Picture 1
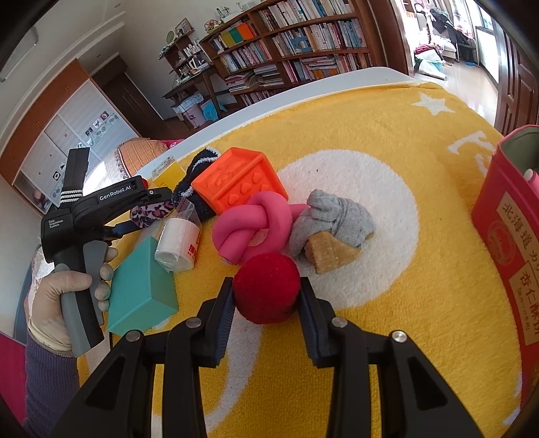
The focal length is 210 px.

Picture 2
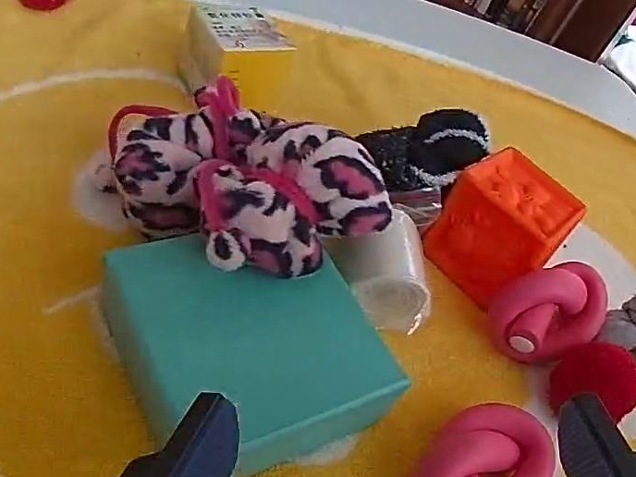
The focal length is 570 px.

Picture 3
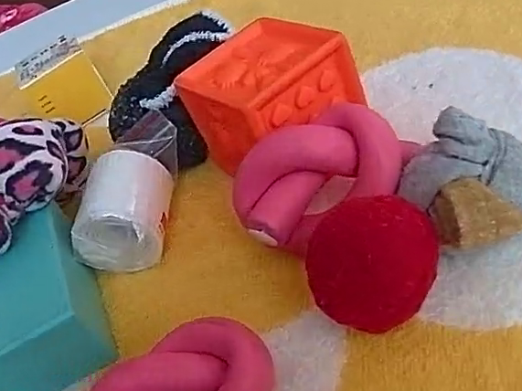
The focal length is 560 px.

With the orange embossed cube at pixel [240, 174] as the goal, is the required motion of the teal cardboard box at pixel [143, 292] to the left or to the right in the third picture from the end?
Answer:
right
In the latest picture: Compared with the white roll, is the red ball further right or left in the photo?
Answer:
right
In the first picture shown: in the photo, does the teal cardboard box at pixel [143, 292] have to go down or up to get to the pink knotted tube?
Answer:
up
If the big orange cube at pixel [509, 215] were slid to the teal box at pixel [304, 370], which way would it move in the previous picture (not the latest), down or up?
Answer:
down
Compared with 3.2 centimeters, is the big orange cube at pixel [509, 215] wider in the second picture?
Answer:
yes
